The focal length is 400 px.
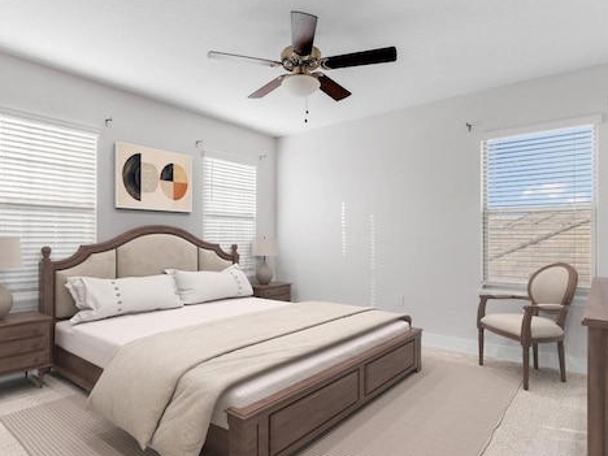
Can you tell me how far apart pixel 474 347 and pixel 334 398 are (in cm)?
245

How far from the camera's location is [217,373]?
2.00 m

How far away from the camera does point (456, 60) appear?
3607 millimetres

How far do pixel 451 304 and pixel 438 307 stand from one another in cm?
15

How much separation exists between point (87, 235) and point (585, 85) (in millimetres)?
4907

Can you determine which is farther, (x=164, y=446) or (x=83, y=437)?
(x=83, y=437)

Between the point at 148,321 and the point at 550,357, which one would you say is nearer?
the point at 148,321

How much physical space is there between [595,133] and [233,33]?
131 inches

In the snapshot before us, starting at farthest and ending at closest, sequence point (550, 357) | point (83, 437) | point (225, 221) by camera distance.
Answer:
point (225, 221) → point (550, 357) → point (83, 437)

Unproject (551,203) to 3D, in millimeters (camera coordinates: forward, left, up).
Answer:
(4028, -2386, 234)

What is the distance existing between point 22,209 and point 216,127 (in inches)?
98.7

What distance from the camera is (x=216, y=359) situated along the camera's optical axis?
219 cm

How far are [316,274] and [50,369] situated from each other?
3.39 m

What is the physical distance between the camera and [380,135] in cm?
506

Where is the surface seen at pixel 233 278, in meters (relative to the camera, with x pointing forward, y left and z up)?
(4.51, 0.82, -0.59)

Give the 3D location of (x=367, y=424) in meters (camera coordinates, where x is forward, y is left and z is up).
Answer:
(2.60, -0.41, -1.29)

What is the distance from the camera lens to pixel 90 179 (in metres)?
3.83

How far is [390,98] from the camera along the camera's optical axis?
448cm

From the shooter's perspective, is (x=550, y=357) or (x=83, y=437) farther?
(x=550, y=357)

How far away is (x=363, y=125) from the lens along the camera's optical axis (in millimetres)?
5192

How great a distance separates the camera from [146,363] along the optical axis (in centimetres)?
219

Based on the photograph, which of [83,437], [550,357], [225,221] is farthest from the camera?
[225,221]

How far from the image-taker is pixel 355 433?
2474 mm
